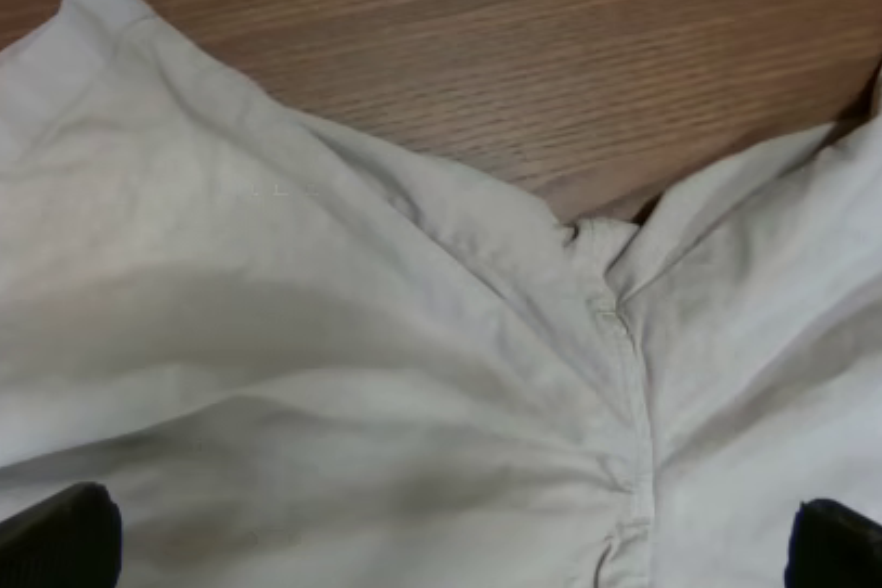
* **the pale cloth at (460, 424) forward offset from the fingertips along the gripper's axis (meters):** 0.166
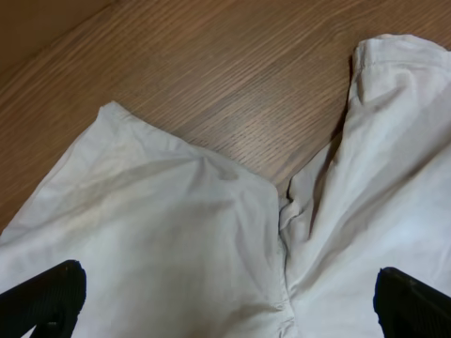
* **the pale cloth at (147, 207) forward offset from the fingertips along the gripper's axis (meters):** 0.209
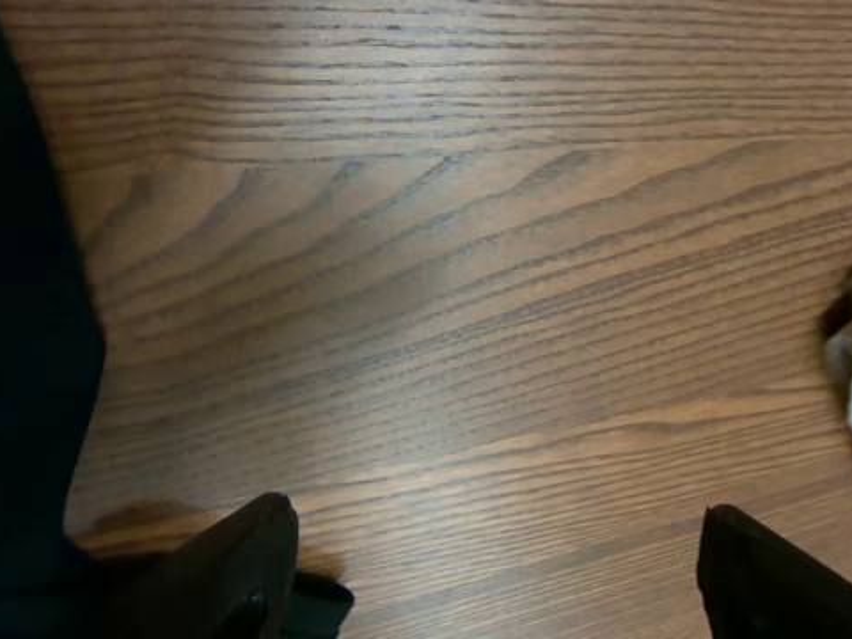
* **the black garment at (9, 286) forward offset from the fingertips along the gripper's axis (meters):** 0.079
